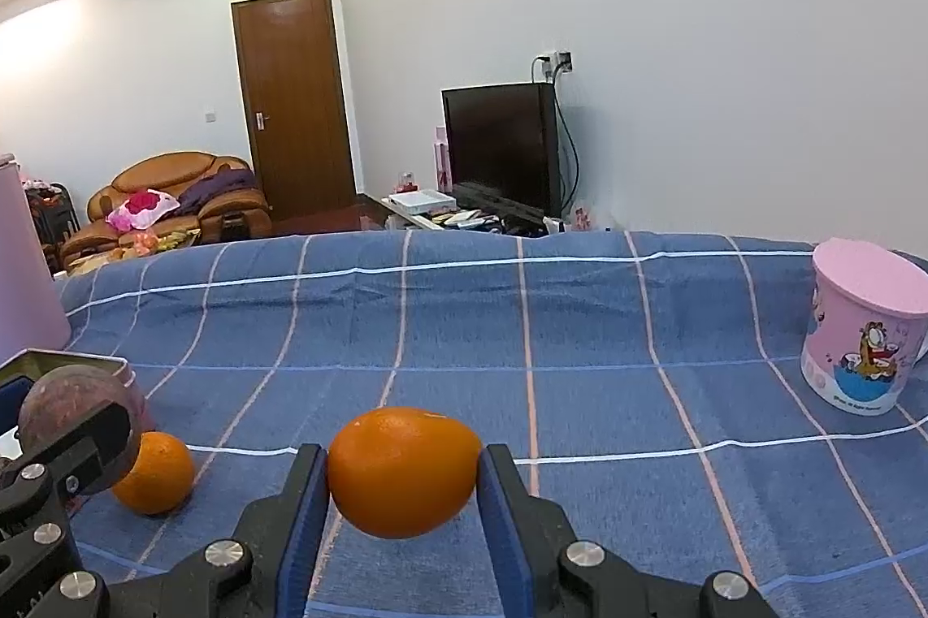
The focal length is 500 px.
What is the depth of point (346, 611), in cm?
16.9
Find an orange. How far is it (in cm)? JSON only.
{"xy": [400, 471], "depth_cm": 10.9}
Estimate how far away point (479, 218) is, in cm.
182.2
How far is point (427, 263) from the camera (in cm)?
37.4
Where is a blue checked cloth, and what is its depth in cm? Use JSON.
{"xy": [635, 369], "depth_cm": 29.7}
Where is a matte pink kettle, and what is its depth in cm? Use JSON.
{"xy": [2, 306], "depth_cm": 37.0}
